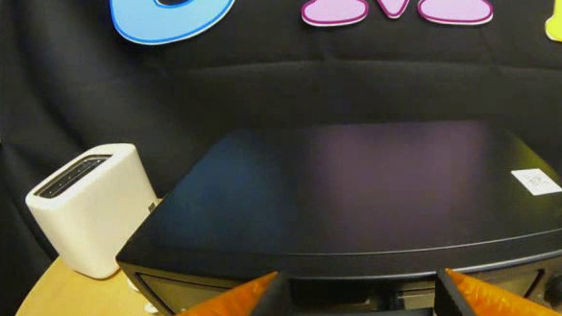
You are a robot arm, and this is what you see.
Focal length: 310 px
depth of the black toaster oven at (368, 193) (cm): 20.2
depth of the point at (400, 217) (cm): 17.2
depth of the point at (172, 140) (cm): 62.4
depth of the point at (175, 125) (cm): 60.8
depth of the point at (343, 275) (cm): 14.1
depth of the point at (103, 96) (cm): 58.9
